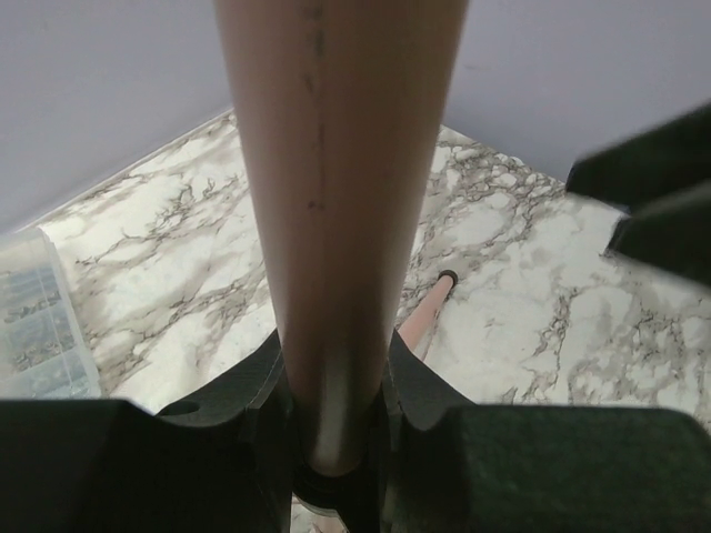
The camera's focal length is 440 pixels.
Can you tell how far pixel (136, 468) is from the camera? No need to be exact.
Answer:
4 centimetres
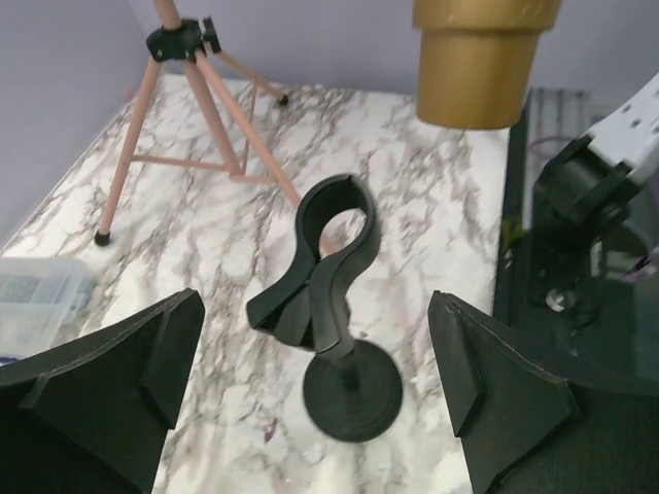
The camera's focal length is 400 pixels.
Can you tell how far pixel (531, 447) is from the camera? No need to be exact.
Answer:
8 centimetres
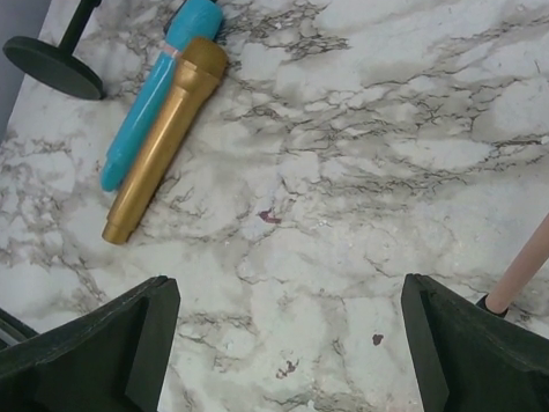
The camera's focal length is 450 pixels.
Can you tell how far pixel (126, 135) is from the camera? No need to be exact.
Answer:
51 centimetres
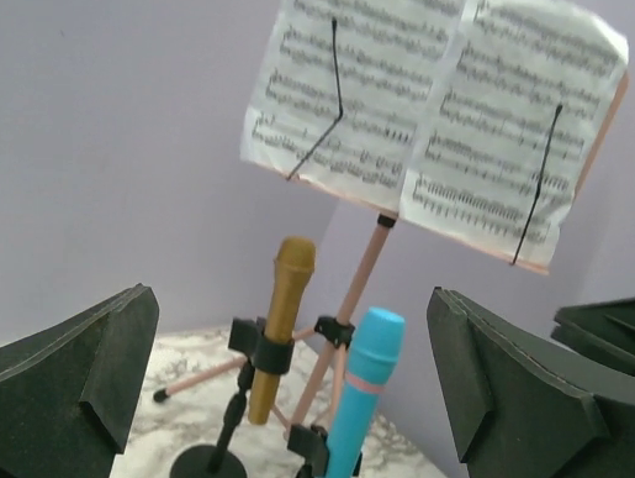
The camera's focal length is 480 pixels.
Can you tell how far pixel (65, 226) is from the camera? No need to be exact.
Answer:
73 centimetres
